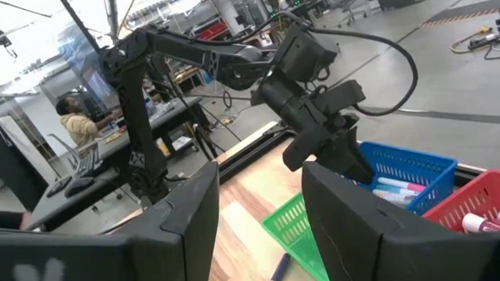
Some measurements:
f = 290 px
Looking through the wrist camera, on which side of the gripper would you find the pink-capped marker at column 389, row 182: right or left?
right
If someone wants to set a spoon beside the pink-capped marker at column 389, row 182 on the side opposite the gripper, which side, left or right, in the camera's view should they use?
right
